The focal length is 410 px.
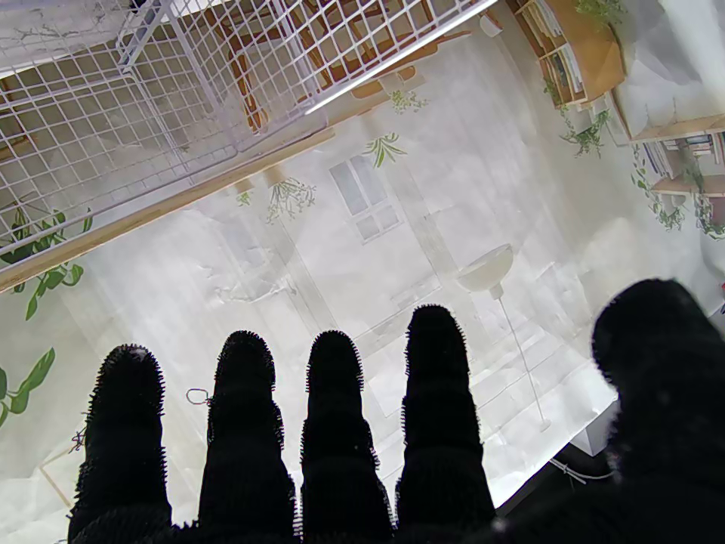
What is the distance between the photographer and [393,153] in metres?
0.791

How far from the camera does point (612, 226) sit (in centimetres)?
102.1

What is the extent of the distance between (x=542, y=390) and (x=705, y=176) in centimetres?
83.6

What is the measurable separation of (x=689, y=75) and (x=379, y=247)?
3.410 feet

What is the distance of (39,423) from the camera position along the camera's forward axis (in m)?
0.594

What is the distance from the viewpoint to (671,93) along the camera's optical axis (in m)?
1.129

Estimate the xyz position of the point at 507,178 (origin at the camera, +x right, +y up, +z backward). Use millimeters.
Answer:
(303, 195, -888)

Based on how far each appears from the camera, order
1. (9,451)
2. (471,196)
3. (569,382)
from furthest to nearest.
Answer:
(569,382), (471,196), (9,451)

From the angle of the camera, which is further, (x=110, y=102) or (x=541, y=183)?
(x=541, y=183)

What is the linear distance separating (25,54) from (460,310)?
2.451 feet

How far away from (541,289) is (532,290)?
2.2 centimetres

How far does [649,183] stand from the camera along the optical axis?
110.0 centimetres

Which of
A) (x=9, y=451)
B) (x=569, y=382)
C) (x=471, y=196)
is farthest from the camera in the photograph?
(x=569, y=382)

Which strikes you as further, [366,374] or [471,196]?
[471,196]

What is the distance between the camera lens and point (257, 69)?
720 mm

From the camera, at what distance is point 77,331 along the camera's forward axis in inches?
24.17

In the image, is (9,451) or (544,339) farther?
(544,339)

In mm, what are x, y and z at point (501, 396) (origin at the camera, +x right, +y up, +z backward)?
(285, -257, -869)

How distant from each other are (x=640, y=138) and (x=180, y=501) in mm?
1313

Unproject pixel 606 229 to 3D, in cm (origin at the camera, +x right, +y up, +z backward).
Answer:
(57.1, 10.0, -100.7)

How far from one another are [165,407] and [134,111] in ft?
1.609

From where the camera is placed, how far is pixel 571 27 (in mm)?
981

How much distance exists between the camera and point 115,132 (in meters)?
0.640
